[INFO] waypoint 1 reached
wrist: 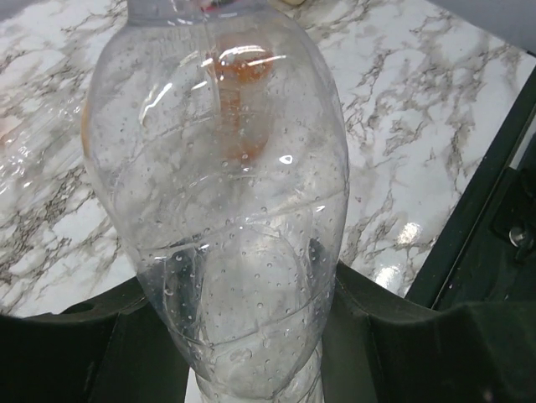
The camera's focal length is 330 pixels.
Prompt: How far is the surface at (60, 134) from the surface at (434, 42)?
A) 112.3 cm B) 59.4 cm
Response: B)

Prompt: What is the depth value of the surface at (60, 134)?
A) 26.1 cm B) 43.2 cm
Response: B)

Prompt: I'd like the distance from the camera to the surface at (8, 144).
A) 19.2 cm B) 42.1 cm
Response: B)

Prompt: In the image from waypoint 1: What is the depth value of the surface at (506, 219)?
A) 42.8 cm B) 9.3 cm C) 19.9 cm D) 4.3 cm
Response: A)

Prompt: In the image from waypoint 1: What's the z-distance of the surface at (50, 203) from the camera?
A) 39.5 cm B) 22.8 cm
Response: A)

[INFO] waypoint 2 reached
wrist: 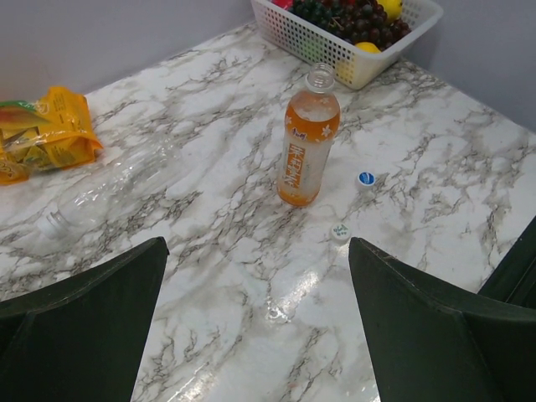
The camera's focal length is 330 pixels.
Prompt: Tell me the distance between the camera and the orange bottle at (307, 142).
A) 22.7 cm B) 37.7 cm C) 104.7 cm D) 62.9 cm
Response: B)

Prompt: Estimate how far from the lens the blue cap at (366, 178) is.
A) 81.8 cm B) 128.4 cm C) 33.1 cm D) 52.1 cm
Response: D)

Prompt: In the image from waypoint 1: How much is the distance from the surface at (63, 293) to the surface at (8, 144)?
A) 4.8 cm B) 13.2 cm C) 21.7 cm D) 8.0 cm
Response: C)

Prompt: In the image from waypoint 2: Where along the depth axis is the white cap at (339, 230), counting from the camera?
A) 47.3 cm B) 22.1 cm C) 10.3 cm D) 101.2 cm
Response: A)

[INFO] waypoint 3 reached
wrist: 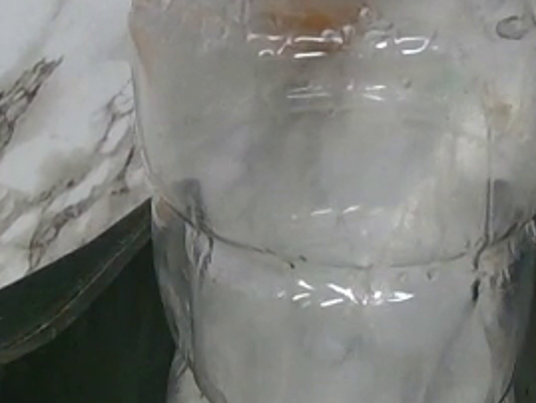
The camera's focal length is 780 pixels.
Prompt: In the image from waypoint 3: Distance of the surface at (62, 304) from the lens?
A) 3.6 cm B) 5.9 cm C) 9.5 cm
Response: C)

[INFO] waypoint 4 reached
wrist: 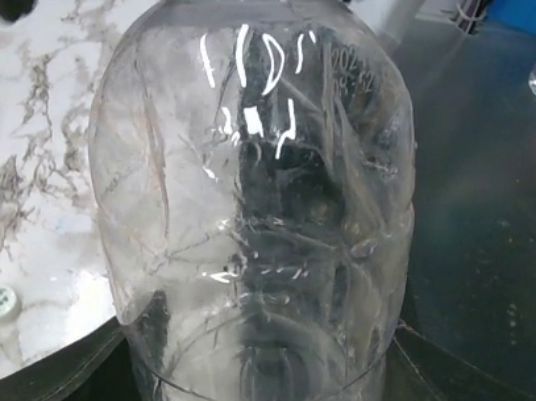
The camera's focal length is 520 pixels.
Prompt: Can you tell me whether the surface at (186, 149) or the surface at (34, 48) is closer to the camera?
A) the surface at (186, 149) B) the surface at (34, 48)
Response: A)

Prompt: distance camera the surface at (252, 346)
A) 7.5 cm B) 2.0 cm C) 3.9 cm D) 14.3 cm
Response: A)

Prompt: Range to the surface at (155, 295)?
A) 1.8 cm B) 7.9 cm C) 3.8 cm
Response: B)

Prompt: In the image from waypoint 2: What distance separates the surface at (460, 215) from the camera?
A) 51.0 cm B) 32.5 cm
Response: A)

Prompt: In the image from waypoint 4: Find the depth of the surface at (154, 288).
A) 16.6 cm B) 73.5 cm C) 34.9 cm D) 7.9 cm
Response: D)

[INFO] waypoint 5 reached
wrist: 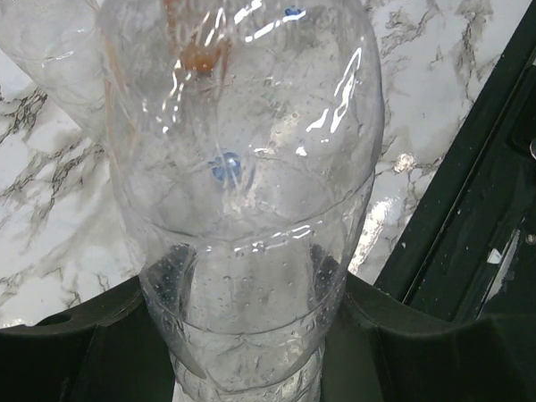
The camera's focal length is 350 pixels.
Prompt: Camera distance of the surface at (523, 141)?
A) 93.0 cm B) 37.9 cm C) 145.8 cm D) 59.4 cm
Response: B)

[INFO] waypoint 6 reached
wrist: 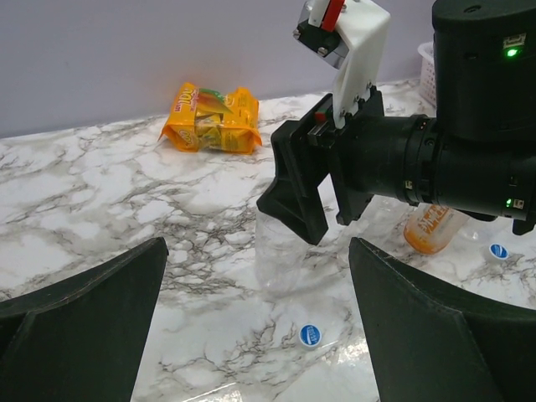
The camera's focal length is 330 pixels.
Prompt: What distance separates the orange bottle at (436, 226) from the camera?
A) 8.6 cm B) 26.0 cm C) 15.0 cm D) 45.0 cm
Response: D)

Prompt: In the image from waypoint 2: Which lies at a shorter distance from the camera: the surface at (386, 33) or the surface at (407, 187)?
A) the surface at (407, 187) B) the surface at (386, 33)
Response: A)

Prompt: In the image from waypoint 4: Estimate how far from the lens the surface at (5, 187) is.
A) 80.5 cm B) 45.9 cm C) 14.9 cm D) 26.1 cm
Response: B)

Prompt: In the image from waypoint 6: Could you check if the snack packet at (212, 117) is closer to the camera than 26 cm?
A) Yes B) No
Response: B)

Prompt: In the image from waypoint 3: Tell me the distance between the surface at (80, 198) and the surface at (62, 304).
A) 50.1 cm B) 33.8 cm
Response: B)

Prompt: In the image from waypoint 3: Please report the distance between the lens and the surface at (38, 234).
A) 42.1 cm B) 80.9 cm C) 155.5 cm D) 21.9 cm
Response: A)

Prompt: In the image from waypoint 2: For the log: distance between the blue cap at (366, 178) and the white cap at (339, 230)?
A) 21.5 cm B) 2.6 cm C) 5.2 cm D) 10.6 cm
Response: D)

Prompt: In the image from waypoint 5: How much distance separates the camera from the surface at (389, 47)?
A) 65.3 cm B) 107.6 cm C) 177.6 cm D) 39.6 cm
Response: D)

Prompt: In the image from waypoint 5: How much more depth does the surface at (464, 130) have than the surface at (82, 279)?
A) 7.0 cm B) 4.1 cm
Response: A)

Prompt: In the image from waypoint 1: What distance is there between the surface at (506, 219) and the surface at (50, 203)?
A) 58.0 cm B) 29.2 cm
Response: A)

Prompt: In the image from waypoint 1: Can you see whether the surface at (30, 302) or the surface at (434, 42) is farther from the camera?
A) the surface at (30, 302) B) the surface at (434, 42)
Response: B)

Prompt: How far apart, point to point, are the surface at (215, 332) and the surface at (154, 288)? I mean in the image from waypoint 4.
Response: 1.2 cm

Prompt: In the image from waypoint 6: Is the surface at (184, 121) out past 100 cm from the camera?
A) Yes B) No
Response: B)

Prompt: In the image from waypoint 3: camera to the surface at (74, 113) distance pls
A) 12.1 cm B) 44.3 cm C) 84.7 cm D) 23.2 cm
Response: B)

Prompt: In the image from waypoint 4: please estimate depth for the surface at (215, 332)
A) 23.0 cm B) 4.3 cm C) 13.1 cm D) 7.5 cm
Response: D)

